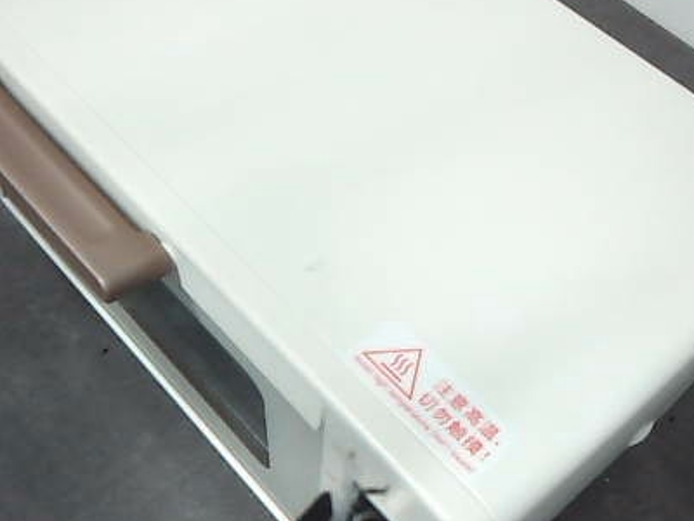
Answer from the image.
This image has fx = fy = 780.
1. Would a person facing the camera need to reach to their right to get the brown handle?
yes
2. If the brown handle is the target, which direction of camera turn would correct the aim, right or left?
left
